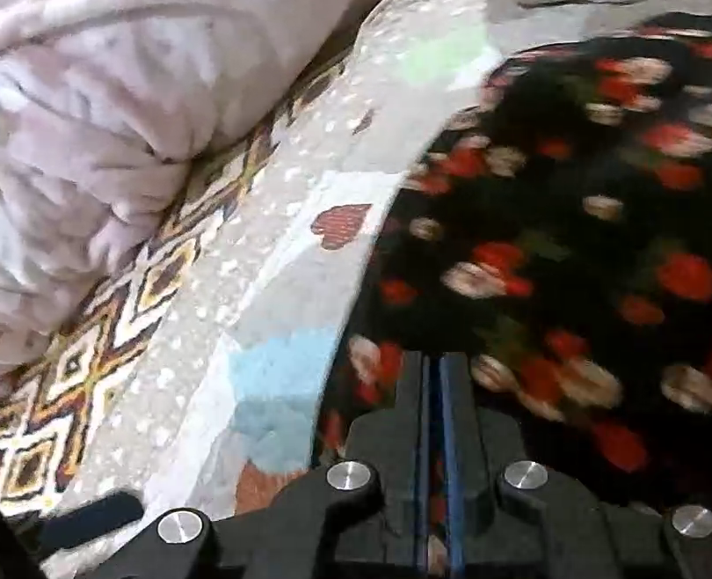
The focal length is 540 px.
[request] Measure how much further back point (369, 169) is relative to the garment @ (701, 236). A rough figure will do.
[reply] 11 inches
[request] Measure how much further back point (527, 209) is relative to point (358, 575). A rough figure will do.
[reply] 4 inches
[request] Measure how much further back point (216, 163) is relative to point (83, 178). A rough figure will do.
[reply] 4 inches
